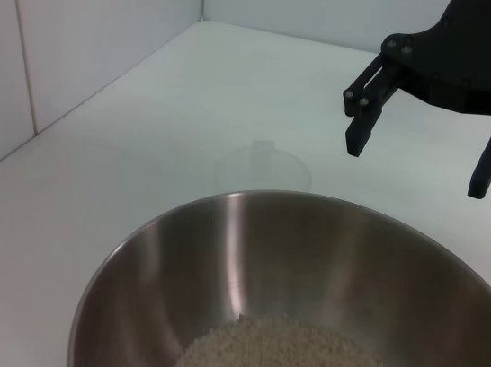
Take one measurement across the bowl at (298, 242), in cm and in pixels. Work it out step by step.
Real span ≈ 21.3 cm
Edge pixels: (92, 278), (481, 278)
Apparent span = 481 − 92 = 389 px
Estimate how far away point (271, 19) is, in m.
0.809
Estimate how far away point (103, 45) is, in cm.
61.8
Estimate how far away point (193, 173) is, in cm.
51.3
